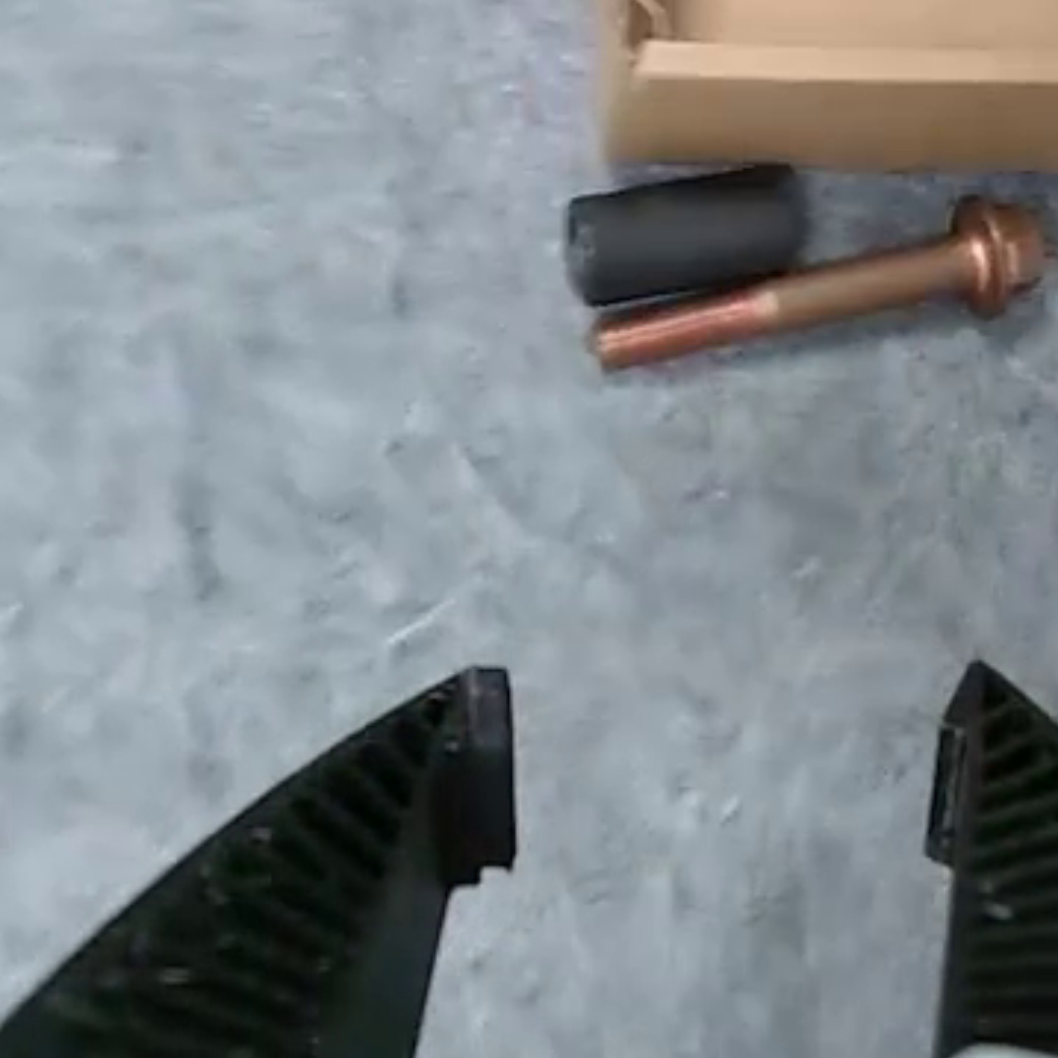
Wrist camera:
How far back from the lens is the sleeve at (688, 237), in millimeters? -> Somewhere near 219 millimeters.
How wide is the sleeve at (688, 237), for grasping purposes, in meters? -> Maybe 0.02 meters.
